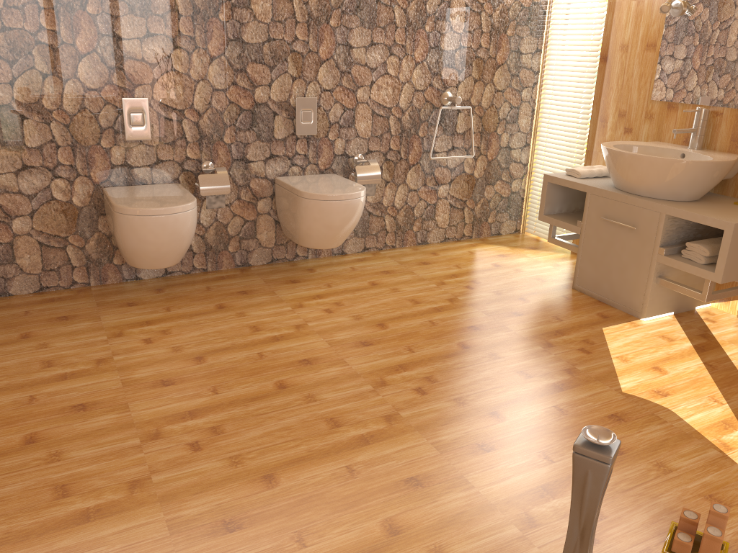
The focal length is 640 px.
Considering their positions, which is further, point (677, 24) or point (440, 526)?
point (677, 24)

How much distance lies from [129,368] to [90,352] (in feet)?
0.77

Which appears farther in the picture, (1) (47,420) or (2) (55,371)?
(2) (55,371)

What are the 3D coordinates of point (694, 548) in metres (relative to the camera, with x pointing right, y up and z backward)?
(0.85, -0.71, -1.66)

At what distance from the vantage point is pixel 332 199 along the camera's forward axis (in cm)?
316

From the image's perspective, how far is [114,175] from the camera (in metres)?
3.12

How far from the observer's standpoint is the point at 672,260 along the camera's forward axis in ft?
9.55

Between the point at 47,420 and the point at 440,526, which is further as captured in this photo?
the point at 47,420

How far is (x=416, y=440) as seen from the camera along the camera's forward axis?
2079 millimetres

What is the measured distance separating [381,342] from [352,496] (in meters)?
1.02

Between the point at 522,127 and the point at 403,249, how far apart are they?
114 cm

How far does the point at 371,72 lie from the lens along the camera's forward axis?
11.8 ft

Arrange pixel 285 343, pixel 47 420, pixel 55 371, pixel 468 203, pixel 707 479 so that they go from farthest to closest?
pixel 468 203
pixel 285 343
pixel 55 371
pixel 47 420
pixel 707 479

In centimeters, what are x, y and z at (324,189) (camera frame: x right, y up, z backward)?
(-23, 45, -326)

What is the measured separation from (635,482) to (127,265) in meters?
2.55

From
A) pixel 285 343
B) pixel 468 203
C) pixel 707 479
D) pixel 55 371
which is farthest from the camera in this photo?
pixel 468 203

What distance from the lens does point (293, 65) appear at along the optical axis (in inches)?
133

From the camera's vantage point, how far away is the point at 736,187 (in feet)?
10.2

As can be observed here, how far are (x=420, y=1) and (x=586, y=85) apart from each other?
4.01ft

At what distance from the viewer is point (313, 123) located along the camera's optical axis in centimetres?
351

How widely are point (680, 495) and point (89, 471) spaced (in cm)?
173

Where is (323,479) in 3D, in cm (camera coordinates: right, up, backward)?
(-13, -60, -187)

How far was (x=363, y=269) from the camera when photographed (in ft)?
12.0
